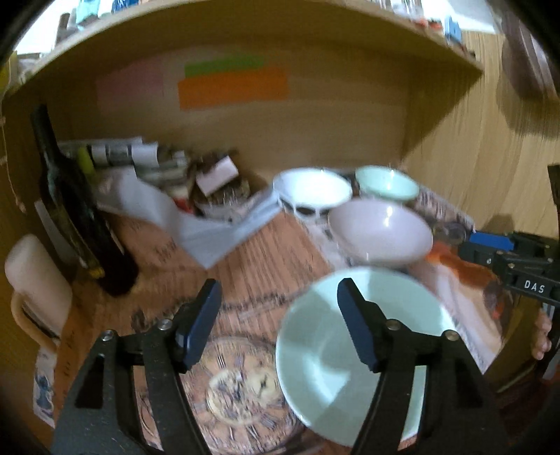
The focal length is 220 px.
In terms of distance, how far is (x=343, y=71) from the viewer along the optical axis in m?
0.346

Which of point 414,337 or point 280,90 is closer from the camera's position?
point 414,337

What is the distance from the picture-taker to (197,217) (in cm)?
34.7

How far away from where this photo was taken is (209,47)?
26.7 cm

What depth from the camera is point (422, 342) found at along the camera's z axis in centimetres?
6.0

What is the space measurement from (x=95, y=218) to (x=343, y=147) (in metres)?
0.485

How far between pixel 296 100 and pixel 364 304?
1.312 ft

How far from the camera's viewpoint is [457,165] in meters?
0.321

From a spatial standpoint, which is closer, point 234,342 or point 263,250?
point 234,342

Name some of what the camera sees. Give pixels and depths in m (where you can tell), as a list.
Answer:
- dark wine bottle (81, 210)
- large pinkish-grey bowl (382, 233): 0.328 m
- pale green plate (336, 354): 0.180 m
- white mug (35, 291)
- small green bowl (387, 182): 0.454 m
- white spotted bowl (312, 193): 0.432 m

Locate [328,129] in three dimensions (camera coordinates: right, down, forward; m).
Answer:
(0.107, -0.208, 0.421)

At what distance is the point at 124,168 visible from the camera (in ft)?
0.781

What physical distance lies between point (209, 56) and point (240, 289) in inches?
15.38

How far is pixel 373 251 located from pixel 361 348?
263 millimetres

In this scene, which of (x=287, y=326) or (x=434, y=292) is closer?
(x=287, y=326)

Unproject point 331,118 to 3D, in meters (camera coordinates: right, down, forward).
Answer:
(0.111, -0.228, 0.407)

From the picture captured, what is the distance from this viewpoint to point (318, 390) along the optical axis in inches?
5.75

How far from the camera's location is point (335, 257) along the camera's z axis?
11.99 inches
